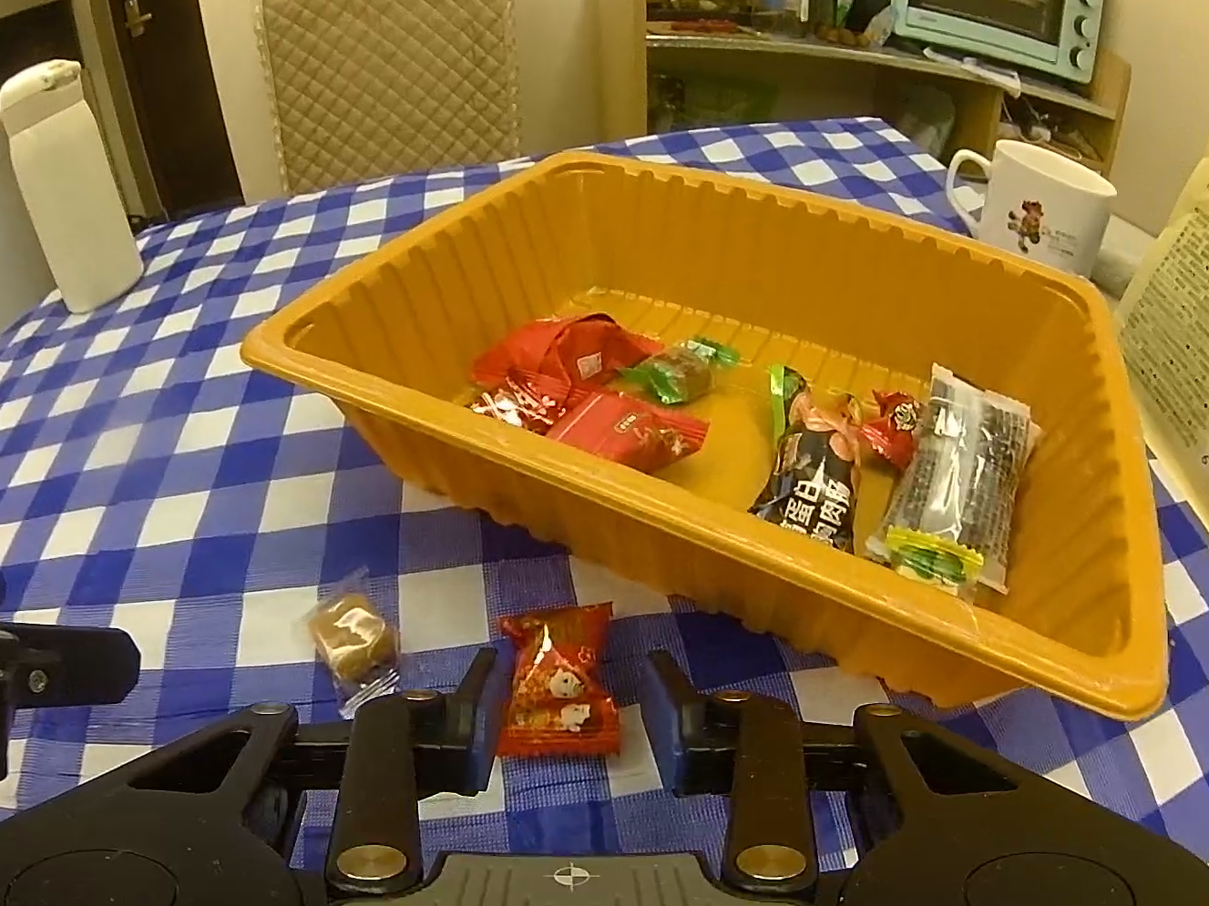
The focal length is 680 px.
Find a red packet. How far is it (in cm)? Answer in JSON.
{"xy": [559, 708], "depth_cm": 16.9}
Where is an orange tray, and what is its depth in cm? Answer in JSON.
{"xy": [857, 298], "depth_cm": 27.5}
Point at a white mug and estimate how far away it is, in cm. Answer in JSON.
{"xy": [1045, 211], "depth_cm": 29.1}
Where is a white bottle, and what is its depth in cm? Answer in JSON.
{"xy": [58, 154], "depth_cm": 31.0}
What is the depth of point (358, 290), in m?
0.227
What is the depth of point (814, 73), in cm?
110.0
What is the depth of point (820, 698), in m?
0.177
